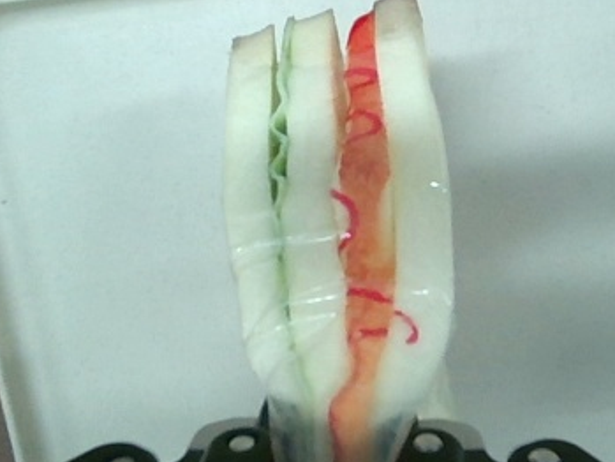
Seen from the camera, of the sandwich at 340,268 and the surface at 591,288 the further one is the surface at 591,288.
The camera depth at the surface at 369,434 is 4.6 inches.
The camera is separated from the surface at 351,357 by 5.0 inches.
In the real scene, the sandwich at 340,268 and the surface at 369,434 are separated by 1.3 inches, point to point.
Seen from the camera, the surface at 326,90 lies at a depth of 6.2 inches.
The camera sees the surface at 316,274 at a depth of 5.4 inches.
Depth-wise, of the surface at 242,244 and the surface at 200,205, the nearer is the surface at 242,244.
